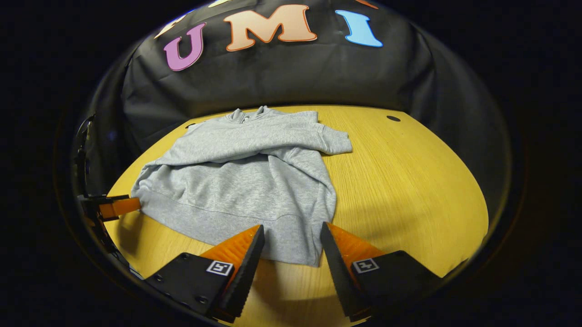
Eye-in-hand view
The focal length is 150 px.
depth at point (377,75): 41 centimeters
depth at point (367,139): 30 centimeters
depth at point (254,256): 9 centimeters
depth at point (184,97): 50 centimeters
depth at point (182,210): 17 centimeters
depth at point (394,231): 13 centimeters
